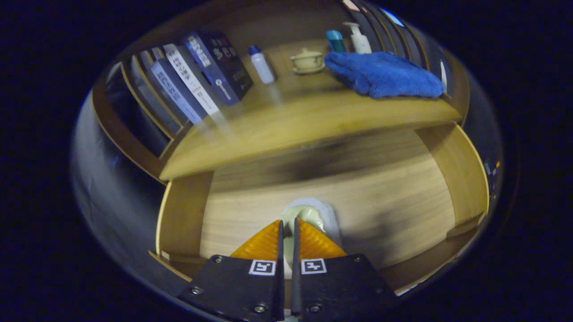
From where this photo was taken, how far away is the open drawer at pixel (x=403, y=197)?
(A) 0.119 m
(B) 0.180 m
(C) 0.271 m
B
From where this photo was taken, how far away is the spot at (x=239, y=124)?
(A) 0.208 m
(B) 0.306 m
A
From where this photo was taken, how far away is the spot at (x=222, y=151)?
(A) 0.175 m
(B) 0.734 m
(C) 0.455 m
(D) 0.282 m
A
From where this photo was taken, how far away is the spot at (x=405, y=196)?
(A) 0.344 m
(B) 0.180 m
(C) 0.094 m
B
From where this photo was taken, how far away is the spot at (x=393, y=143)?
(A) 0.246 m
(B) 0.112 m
A
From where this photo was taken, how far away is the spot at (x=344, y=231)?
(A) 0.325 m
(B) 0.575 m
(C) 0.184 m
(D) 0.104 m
C
